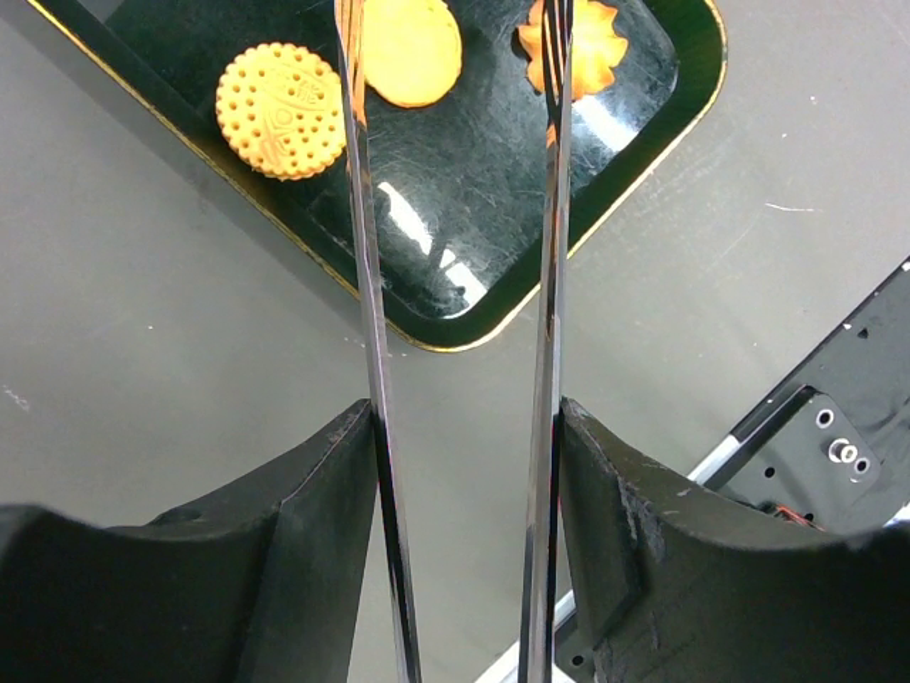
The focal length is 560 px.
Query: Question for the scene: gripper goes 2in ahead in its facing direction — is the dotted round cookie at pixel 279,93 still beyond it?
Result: Yes
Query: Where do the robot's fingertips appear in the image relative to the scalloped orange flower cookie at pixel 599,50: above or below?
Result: Below
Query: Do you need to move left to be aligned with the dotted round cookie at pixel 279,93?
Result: Yes
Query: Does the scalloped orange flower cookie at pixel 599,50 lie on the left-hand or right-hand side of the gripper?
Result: right
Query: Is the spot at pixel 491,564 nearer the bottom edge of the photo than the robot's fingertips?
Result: Yes
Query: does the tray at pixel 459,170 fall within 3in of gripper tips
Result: No
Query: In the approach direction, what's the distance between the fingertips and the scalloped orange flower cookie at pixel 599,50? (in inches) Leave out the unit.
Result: 6.1
